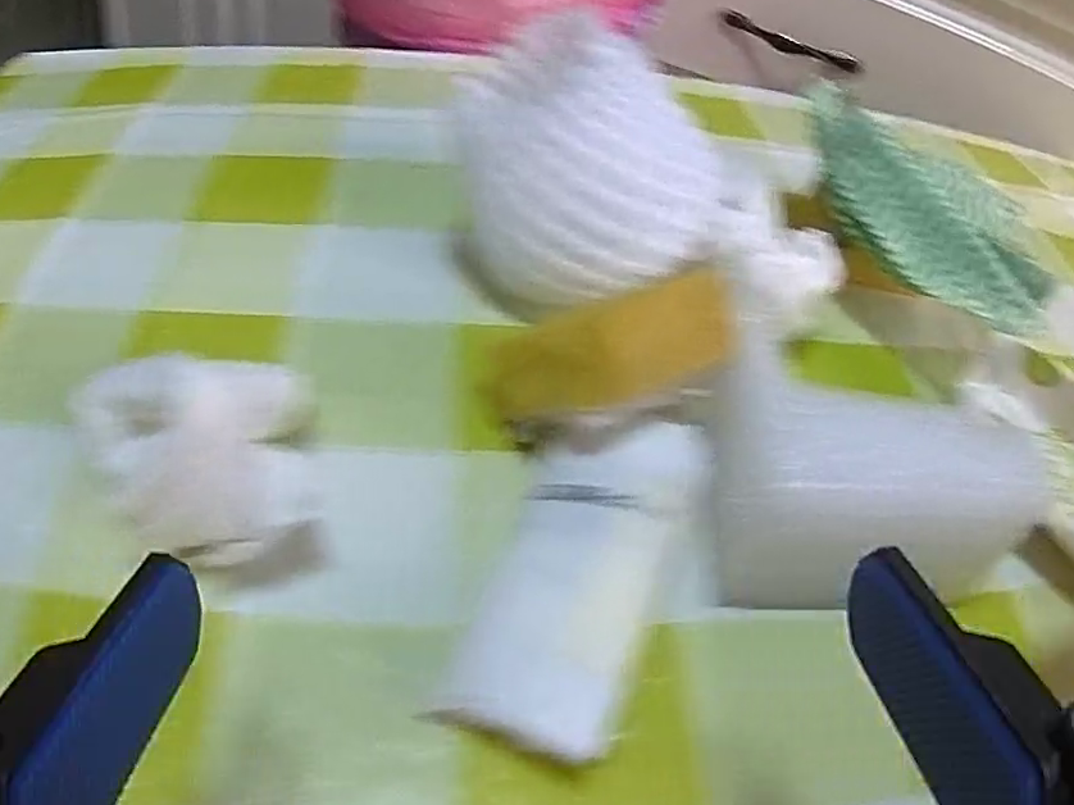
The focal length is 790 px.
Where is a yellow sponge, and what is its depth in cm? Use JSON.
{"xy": [619, 344], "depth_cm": 18.6}
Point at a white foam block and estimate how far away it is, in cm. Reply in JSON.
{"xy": [875, 497], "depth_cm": 17.0}
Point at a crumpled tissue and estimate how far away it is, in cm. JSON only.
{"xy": [203, 446], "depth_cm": 16.6}
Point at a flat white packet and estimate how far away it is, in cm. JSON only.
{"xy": [581, 613], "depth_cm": 16.5}
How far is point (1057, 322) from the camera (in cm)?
32.5
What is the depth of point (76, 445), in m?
0.21
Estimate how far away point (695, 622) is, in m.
0.19
